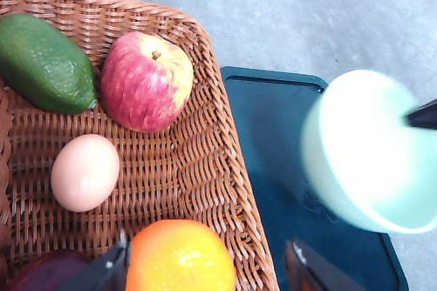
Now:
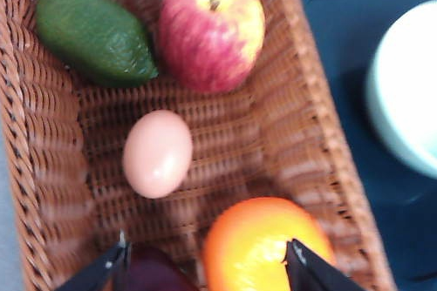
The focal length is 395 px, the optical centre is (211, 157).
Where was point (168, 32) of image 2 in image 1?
[115, 68]
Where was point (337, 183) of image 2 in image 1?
[242, 213]
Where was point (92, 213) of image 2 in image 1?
[8, 223]
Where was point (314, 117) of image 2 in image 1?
[226, 158]
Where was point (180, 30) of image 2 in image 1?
[125, 68]
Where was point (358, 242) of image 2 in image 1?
[256, 263]
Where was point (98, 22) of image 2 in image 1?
[52, 49]
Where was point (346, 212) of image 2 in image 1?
[248, 237]
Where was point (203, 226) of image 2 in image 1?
hidden
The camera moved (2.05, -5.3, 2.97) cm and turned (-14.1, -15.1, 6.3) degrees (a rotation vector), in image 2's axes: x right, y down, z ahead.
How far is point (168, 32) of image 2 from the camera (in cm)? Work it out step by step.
Match in image 1: (115, 68)
Lens distortion: small
Without the rotation = (115, 68) rotated by (14.1, 15.1, -6.3) degrees = (202, -31)
Parallax in y = -31 - 32 = -63 px
Pixels from centre = -31 - 157 = -188 px
Depth = (focal length · move down - pixels from centre · move ahead) / parallax = (395 · (-5.3) - (-188) · 2.97) / (-63) = (-2093.5 - (-558.36)) / (-63) = -1535.14 / (-63) = 24.4 cm
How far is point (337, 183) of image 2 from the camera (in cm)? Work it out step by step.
Match in image 1: (242, 213)
Lens distortion: small
Without the rotation = (242, 213) rotated by (14.1, 15.1, -6.3) degrees = (352, 105)
Parallax in y = 105 - 183 = -78 px
Pixels from centre = 105 - 157 = -52 px
Depth = (focal length · move down - pixels from centre · move ahead) / parallax = (395 · (-5.3) - (-52) · 2.97) / (-78) = (-2093.5 - (-154.44)) / (-78) = -1939.06 / (-78) = 24.9 cm
